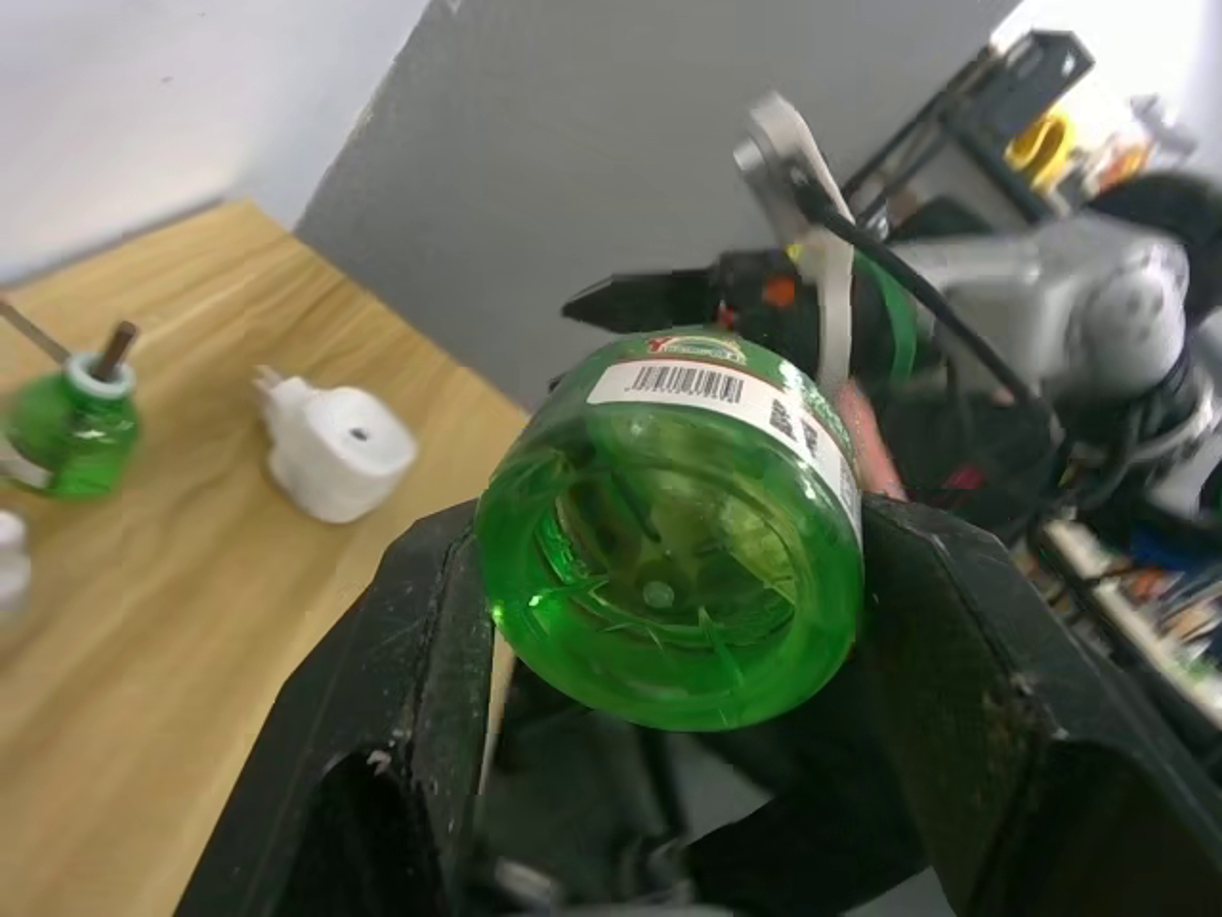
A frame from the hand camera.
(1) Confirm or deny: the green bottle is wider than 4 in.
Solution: Nope.
